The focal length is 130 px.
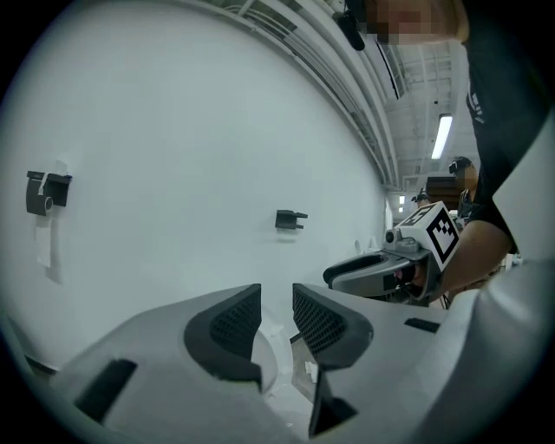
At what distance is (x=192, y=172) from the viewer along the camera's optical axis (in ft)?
1.531

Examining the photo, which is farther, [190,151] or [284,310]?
[284,310]

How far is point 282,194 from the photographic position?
0.776m

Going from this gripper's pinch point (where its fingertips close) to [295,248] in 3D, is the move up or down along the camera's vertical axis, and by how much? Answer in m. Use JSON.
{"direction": "down", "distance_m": 0.134}

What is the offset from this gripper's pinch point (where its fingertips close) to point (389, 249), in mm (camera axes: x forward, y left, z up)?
(56, -169, 9)

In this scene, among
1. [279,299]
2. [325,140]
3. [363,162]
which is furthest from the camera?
[363,162]

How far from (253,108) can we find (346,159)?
1.270 m

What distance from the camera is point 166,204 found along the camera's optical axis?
412 millimetres

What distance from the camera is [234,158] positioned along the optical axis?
57.8 centimetres

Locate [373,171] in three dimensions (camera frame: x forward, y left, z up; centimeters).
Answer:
(245.8, -216.4, 111.7)

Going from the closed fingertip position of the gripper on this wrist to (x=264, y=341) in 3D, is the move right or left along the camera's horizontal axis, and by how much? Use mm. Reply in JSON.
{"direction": "left", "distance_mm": 48}

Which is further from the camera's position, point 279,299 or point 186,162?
point 279,299

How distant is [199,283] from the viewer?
495 millimetres

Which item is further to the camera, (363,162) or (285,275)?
(363,162)

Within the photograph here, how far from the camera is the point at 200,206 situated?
0.498 metres

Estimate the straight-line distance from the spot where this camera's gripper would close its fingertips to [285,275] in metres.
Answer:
0.777

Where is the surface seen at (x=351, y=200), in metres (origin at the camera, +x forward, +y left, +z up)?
(1.504, -0.934, 0.252)

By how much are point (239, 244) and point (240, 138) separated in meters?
0.533

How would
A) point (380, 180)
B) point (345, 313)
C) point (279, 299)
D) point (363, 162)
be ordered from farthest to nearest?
point (380, 180)
point (363, 162)
point (279, 299)
point (345, 313)

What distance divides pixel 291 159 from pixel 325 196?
471 millimetres

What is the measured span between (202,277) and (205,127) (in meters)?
0.671

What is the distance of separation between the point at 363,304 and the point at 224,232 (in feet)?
1.916

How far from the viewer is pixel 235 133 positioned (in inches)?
22.33

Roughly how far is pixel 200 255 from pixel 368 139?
9.336 ft

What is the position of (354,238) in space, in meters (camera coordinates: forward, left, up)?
(1.623, -1.048, -0.235)

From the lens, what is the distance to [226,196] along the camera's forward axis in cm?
56.8

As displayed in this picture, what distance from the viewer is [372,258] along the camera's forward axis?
178mm
